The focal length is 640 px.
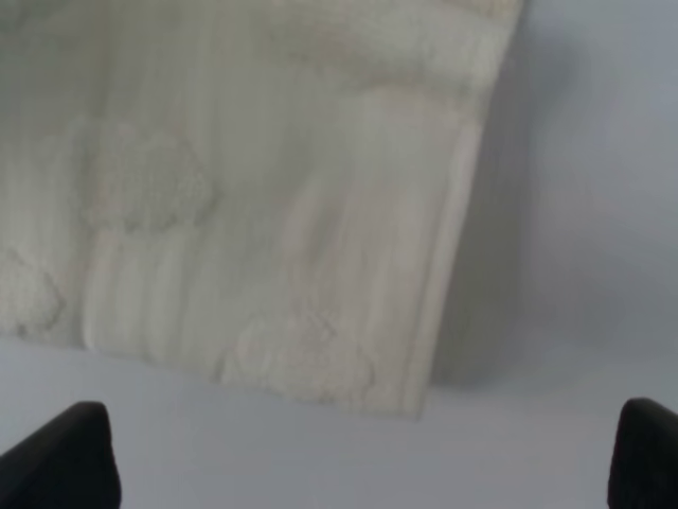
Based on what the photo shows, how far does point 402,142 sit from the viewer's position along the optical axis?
0.175 m

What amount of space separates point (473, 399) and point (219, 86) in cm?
12.0

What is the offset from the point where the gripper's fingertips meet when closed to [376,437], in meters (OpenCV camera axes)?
(0.008, 0.027, 0.087)

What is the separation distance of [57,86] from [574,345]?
6.49 inches

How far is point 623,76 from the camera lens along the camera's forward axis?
16.8cm

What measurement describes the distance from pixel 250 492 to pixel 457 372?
81 millimetres

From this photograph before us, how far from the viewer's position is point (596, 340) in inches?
7.52

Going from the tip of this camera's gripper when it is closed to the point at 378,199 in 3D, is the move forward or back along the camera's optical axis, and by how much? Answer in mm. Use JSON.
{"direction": "forward", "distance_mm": 57}

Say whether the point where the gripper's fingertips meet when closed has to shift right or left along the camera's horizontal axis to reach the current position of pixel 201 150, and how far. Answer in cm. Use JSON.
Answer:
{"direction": "left", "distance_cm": 4.2}

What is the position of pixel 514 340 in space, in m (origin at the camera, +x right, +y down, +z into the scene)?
(0.053, 0.024, 0.193)

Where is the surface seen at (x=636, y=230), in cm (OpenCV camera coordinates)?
(8.3, -0.8, 18.0)

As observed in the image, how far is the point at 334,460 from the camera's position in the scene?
0.690 feet

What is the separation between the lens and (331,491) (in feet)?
0.702

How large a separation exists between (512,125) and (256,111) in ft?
0.229

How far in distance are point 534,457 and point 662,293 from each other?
0.064m

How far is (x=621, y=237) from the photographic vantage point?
0.181 meters

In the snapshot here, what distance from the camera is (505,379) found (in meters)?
0.197

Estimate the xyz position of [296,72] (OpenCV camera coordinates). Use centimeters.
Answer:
(-1.1, -5.0, 17.3)

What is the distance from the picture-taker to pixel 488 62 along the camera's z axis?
0.163 meters

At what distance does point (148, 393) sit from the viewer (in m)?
0.209

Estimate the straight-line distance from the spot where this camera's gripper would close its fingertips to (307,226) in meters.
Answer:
0.073

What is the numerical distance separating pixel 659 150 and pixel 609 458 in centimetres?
9.6
